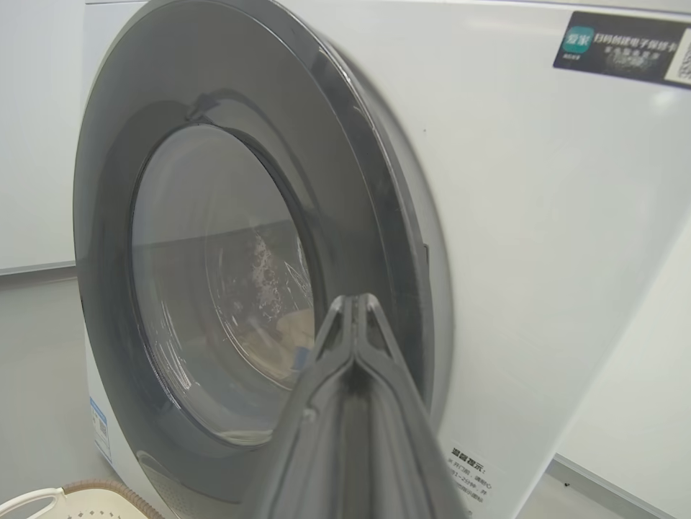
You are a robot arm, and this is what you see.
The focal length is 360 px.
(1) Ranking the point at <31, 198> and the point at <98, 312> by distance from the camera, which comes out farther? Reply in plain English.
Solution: In terms of distance to the camera, between the point at <31, 198> and the point at <98, 312> the larger belongs to the point at <31, 198>.
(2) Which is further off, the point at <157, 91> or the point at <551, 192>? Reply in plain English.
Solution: From the camera's viewpoint, the farther of the point at <157, 91> and the point at <551, 192> is the point at <157, 91>.
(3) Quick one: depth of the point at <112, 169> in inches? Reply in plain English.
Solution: Looking through the camera, the point at <112, 169> is about 14.5 inches away.
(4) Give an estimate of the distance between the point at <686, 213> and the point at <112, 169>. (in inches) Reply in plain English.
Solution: The vector from the point at <686, 213> to the point at <112, 169> has a length of 17.7 inches.
